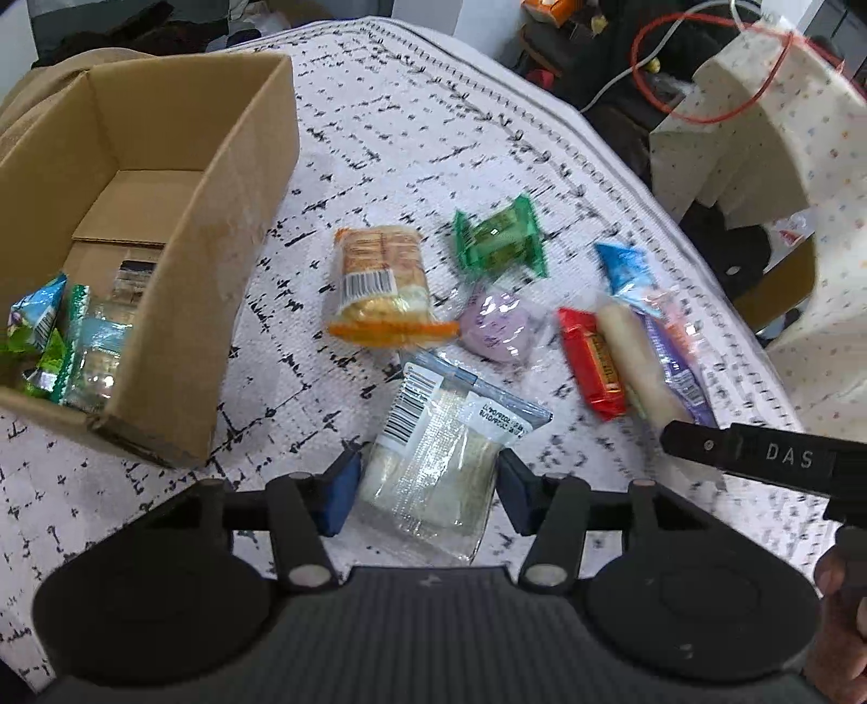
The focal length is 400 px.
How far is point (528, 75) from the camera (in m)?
0.671
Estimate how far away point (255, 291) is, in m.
0.206
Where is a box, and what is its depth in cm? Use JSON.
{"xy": [167, 162], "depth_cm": 21.2}
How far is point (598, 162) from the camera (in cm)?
30.9
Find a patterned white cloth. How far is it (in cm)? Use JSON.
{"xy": [413, 130], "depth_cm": 28.9}
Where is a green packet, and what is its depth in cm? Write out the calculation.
Position in the image: (507, 238)
Edges: (456, 248), (542, 234)
Size in the image = √((542 - 456)² + (248 - 234)²) = 87 px
Actual size ≈ 5.1 cm
Depth = focal length × actual size / size in the image = 400 × 5.1 / 87 = 23.4 cm
